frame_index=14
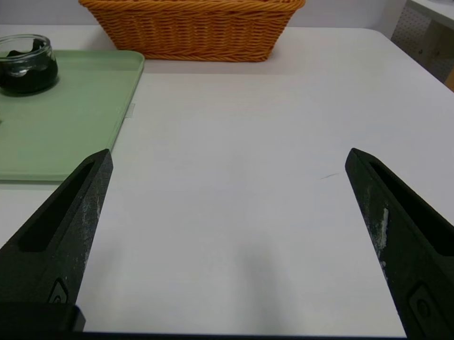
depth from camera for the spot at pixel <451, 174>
0.288 m

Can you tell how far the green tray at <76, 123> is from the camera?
0.311 m

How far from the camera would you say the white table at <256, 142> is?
0.307 m

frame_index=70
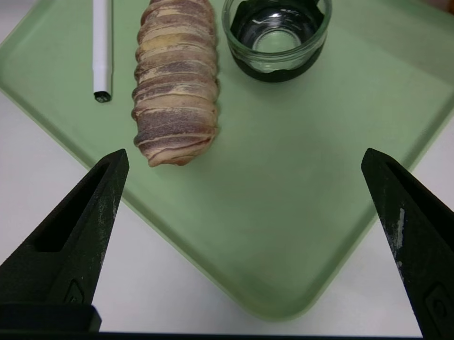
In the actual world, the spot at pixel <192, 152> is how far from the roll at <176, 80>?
0.054 m

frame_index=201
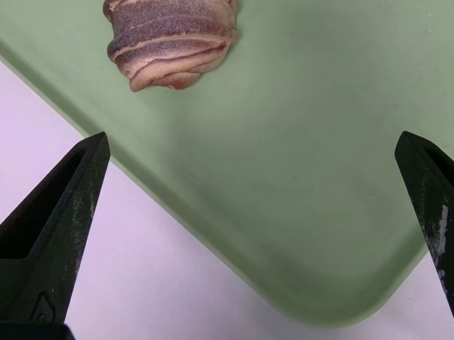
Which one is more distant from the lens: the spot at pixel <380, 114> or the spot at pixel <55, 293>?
The spot at pixel <380, 114>

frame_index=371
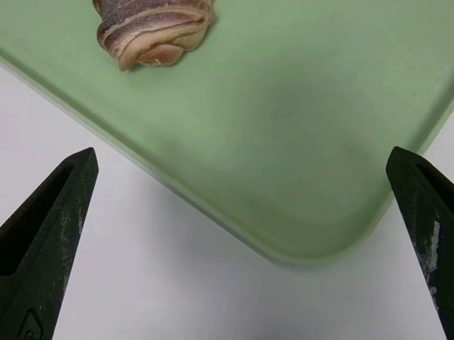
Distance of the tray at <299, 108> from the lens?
0.208 m

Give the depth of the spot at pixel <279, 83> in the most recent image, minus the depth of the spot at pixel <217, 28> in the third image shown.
0.040 m

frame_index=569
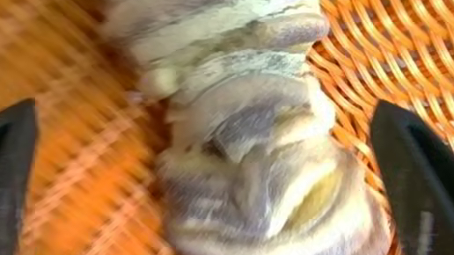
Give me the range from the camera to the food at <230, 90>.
0.161 m

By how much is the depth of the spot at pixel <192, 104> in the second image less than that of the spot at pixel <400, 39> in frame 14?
0.641 m

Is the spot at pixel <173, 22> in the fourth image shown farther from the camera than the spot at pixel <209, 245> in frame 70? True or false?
False

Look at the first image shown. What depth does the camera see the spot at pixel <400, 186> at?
0.096 m

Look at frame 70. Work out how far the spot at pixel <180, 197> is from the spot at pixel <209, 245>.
0.046 m

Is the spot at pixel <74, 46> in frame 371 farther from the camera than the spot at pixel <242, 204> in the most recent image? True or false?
True

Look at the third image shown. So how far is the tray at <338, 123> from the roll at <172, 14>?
0.096 m

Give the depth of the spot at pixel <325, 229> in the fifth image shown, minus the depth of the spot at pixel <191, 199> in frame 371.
-0.034 m

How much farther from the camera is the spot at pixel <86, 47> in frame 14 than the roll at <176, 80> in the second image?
0.244 m

